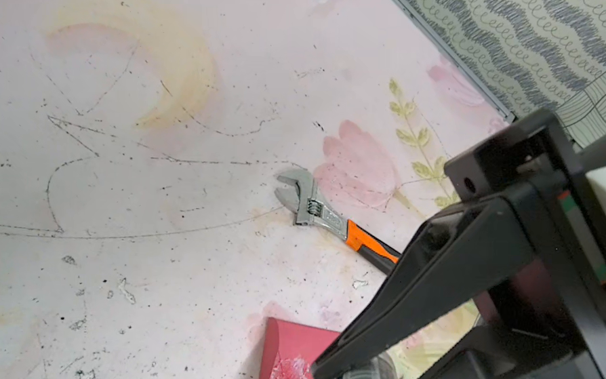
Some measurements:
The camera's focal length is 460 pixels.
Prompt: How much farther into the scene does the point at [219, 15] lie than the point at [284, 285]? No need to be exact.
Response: 11 centimetres.

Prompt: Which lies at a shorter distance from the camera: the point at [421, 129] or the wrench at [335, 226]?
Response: The wrench at [335, 226].

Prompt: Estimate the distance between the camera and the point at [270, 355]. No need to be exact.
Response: 39 centimetres.

